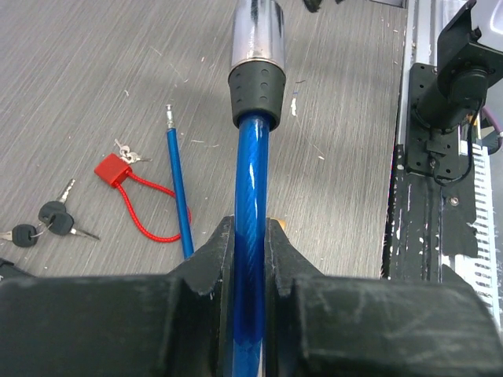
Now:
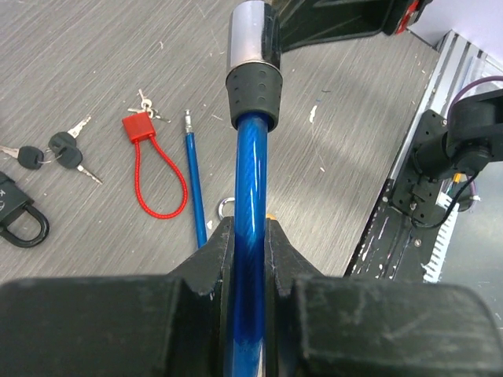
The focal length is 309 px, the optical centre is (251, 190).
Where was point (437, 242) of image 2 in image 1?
[477, 194]
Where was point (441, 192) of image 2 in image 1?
[461, 141]
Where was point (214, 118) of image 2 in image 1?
[194, 142]
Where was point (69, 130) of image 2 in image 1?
[57, 198]
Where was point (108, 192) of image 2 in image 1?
[106, 247]
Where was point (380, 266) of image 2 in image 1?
[421, 239]
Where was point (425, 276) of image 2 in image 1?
[478, 236]
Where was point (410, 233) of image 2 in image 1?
[442, 194]
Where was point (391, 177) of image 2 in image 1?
[399, 142]
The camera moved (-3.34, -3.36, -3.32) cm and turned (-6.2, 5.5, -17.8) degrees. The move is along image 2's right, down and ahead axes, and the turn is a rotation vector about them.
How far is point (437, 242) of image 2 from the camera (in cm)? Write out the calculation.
In image 1: (477, 194)
Lens distortion: small
With the camera's turn undone = (477, 194) rotated by (6.2, -5.5, 17.8) degrees = (427, 222)
Parallax in y = 222 − 242 = -20 px
Pixels from centre = 222 − 190 = 32 px
Depth = (focal length × move down − pixels from centre × move ahead) ÷ parallax = (309 × (-3.36) − 32 × (-3.32)) ÷ (-20) = (-1038.24 − (-106.24)) ÷ (-20) = -932 ÷ (-20) = 46.6 cm
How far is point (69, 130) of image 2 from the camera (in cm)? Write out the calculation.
In image 1: (57, 198)
Lens distortion: small
With the camera's turn undone = (57, 198) rotated by (6.2, -5.5, 17.8) degrees = (23, 95)
Parallax in x = 23 − 69 = -46 px
Pixels from centre = 23 − 251 = -228 px
Depth = (focal length × move right − pixels from centre × move ahead) ÷ parallax = (309 × (-3.34) − (-228) × (-3.32)) ÷ (-46) = (-1032.06 − 756.96) ÷ (-46) = -1789.02 ÷ (-46) = 38.9 cm
